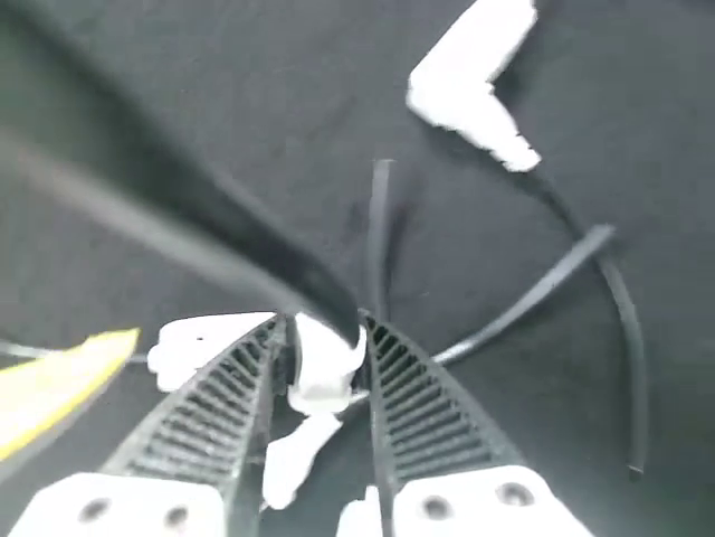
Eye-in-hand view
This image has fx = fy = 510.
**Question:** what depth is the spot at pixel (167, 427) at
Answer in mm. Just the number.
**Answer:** 89

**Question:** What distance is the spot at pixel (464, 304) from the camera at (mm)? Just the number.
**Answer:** 209

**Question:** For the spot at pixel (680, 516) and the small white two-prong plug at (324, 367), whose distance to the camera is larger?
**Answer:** spot at pixel (680, 516)

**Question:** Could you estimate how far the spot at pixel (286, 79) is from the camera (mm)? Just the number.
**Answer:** 246

